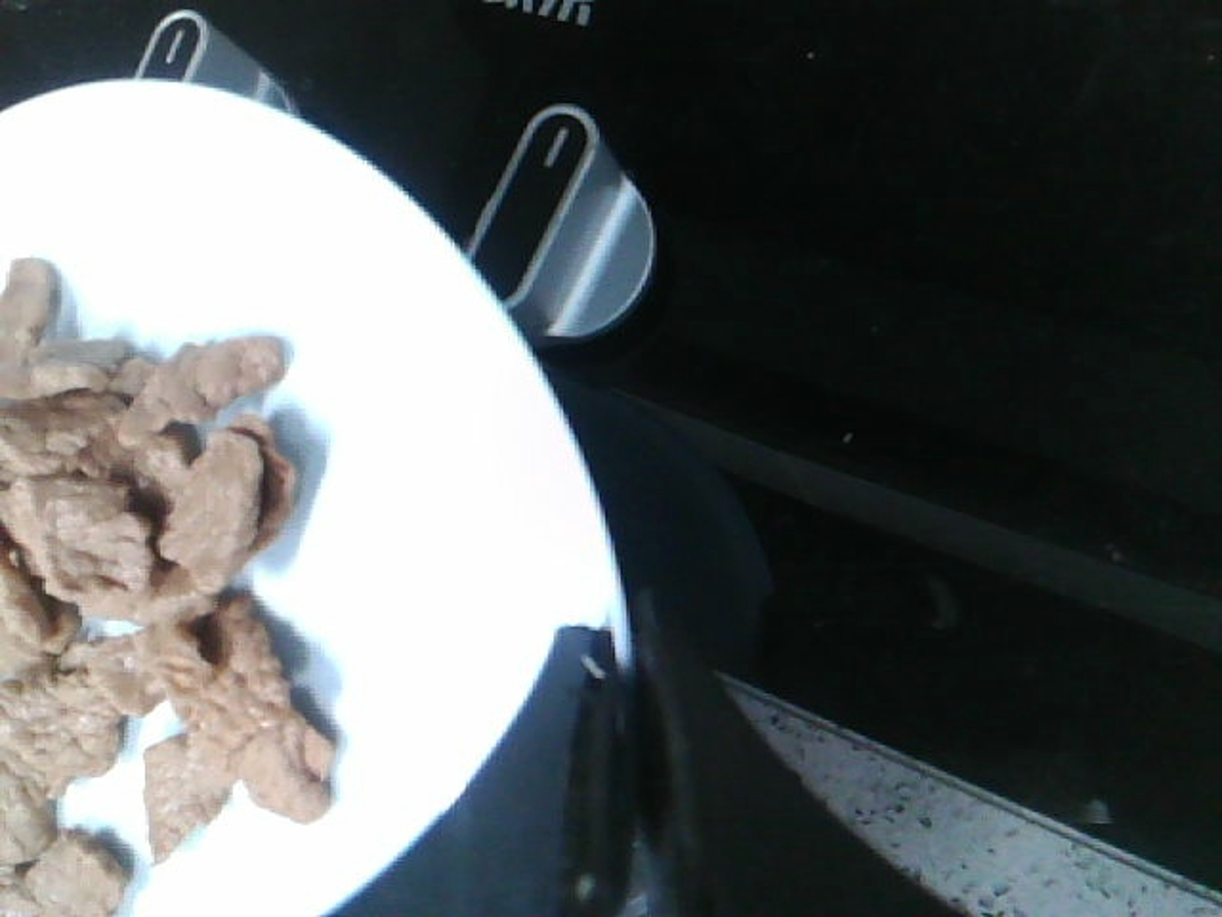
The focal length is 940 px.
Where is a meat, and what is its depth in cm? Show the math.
Location: (201, 381)
Edge pixels: (185, 346), (209, 418)
Size in pixels = √((209 − 185)² + (418 − 346)²) = 76 px
True size ≈ 1.2 cm
Distance = focal length × true size / size in pixels = 940 × 1.2 / 76 = 14.8 cm
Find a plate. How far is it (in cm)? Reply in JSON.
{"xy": [197, 214], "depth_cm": 14.3}
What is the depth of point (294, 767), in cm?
14.5
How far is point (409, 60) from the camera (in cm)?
25.0
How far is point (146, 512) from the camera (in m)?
0.152
